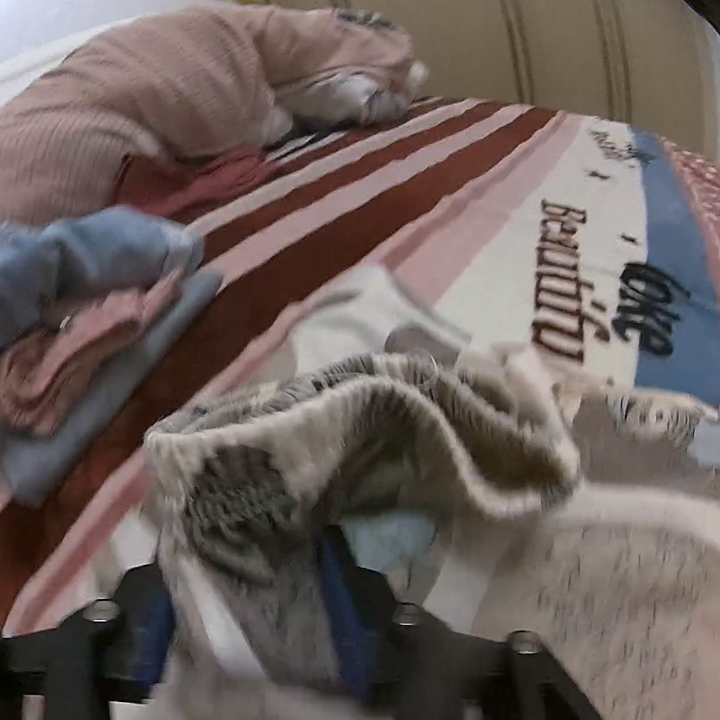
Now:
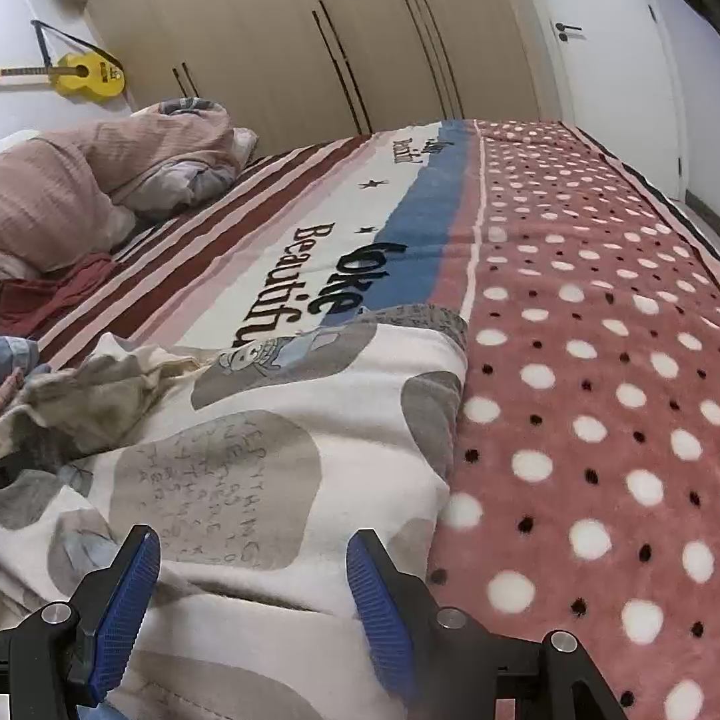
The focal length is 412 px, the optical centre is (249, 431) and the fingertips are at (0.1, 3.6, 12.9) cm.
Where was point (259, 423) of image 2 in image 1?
[707, 563]
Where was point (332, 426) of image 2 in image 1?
out of view
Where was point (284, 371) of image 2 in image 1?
[715, 483]
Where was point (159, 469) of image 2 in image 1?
[573, 598]
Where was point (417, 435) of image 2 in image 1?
out of view
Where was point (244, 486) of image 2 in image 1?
[678, 650]
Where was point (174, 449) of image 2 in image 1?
[610, 571]
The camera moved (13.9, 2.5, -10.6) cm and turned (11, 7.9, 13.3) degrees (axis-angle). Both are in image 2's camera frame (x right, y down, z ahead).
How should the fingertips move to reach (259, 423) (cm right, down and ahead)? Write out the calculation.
In image 1: (707, 563)
Lens distortion: too large to triangulate
Depth by eye ≈ 18.0 cm
Right of the camera = (x - centre x) × depth / focal length = (259 - 249) × 18.0 / 412 = 0.4 cm
Down from the camera = (y - centre y) × depth / focal length = (423 - 431) × 18.0 / 412 = -0.3 cm
From the fingertips = (right, down, depth) - fingertips = (0.4, -0.3, 18.0) - (0.1, 3.6, 12.9) = (0.3, -3.9, 5.1) cm
Between the fingers? no
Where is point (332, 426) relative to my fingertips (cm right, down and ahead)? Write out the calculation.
In image 1: out of view, so can't triangulate
Depth by eye ≈ 16.3 cm
Right of the camera = (x - centre x) × depth / focal length = (332 - 249) × 16.3 / 412 = 3.3 cm
Down from the camera = (y - centre y) × depth / focal length = (426 - 431) × 16.3 / 412 = -0.2 cm
From the fingertips = (right, down, depth) - fingertips = (3.3, -0.2, 16.3) - (0.1, 3.6, 12.9) = (3.2, -3.8, 3.4) cm
Between the fingers? no
